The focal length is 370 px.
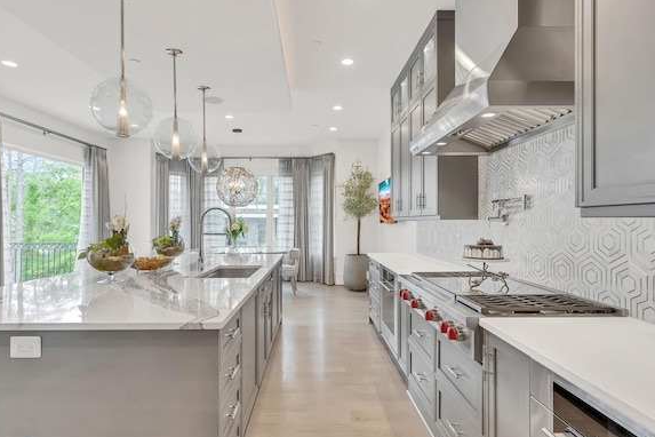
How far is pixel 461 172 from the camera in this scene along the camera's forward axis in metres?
3.08

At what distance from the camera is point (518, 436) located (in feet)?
4.26

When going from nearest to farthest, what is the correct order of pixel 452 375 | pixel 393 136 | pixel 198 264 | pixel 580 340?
pixel 580 340 → pixel 452 375 → pixel 198 264 → pixel 393 136

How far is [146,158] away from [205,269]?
17.3ft

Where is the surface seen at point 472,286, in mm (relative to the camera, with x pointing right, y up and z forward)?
(846, -398, 2206)

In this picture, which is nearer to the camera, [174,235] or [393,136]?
[174,235]

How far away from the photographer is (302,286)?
7559mm

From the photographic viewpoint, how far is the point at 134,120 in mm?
2261

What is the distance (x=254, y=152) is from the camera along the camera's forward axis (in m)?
8.35

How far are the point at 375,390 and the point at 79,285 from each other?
2.23 metres

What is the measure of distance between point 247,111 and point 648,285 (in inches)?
183

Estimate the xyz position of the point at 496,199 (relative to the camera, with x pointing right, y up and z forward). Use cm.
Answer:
(124, 14, 279)

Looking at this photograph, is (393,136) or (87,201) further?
(87,201)

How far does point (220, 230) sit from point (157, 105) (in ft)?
13.3

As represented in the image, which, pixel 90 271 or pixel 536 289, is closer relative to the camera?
pixel 536 289

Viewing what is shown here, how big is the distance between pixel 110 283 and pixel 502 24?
263 centimetres

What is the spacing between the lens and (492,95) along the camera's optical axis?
1.66 meters

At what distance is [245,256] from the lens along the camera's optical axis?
436cm

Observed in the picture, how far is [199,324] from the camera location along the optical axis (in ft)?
4.86

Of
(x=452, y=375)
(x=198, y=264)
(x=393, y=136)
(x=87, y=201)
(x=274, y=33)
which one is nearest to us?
(x=452, y=375)

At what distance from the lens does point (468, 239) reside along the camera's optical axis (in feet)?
10.8

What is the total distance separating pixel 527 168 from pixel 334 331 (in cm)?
292

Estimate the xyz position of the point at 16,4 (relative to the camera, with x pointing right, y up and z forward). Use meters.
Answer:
(-1.98, 1.36, 2.34)
